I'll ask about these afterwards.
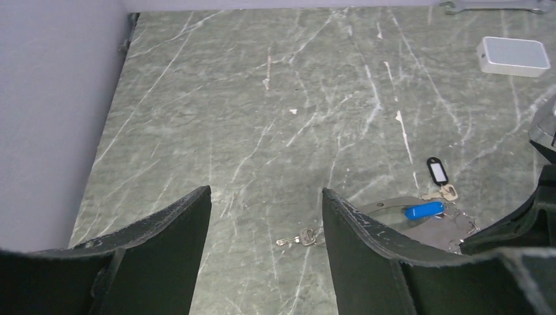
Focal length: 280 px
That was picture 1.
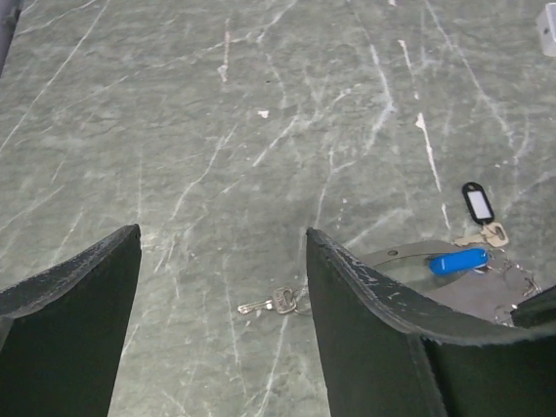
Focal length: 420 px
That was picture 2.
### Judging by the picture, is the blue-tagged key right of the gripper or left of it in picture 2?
Right.

